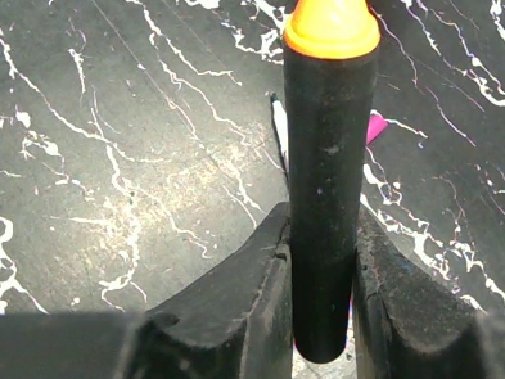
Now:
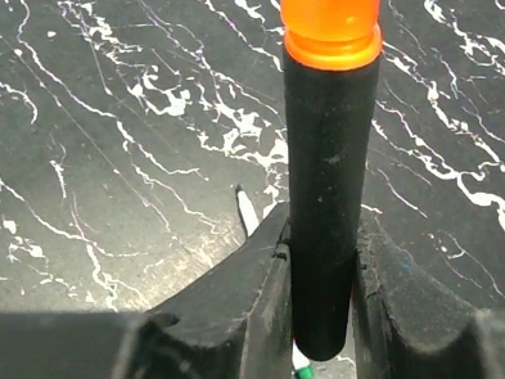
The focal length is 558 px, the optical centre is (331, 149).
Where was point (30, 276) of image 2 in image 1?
[44, 175]
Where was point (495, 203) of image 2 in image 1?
out of view
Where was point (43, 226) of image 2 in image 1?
[59, 122]
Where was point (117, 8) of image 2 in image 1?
out of view
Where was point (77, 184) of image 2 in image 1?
[98, 78]
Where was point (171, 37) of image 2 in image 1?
out of view
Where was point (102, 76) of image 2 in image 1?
out of view
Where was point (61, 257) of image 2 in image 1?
[78, 157]
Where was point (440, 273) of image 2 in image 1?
[480, 209]
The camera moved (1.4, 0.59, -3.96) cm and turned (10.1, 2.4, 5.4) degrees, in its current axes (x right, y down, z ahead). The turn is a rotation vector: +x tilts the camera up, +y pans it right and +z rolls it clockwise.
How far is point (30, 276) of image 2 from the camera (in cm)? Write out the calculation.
Same point in image 1: (44, 175)
Lens distortion: small
Without the rotation = (44, 175) rotated by (-10.1, -2.4, -5.4) degrees = (14, 307)
Disparity in y = 307 - 276 = 31 px
Pixels from centre = 307 - 149 = 158 px
Depth = (focal length * move down - pixels from centre * move ahead) / disparity = (558 * 0.59 - 158 * (-3.96)) / 31 = (329.22 - (-625.68)) / 31 = 954.9 / 31 = 30.8 cm
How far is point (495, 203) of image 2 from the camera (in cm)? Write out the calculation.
Same point in image 1: out of view, so can't triangulate
Depth ≈ 46.4 cm
